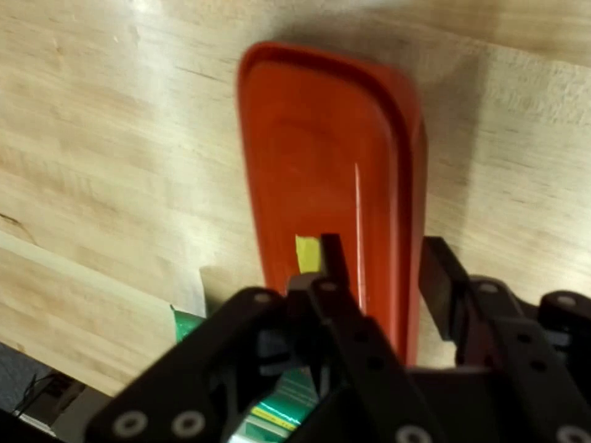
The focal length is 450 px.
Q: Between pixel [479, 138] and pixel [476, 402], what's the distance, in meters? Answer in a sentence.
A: The distance of pixel [479, 138] from pixel [476, 402] is about 0.153 m.
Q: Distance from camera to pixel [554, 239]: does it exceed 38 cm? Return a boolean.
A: false
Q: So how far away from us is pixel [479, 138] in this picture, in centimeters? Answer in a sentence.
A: Measured from the camera, pixel [479, 138] is 21.1 cm away.
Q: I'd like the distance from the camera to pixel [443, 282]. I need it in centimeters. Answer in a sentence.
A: Relative to the camera, pixel [443, 282] sits at a depth of 14.3 cm.
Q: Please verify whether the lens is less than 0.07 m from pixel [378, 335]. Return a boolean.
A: false
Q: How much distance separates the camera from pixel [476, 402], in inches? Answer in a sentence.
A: The distance from the camera to pixel [476, 402] is 3.4 in.
